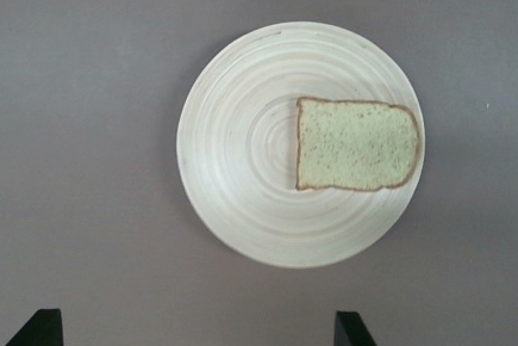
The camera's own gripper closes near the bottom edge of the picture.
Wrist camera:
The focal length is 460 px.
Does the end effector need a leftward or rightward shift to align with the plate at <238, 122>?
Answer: Right
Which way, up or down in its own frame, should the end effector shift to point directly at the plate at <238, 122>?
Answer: Up
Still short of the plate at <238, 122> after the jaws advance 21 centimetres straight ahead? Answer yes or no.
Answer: Yes
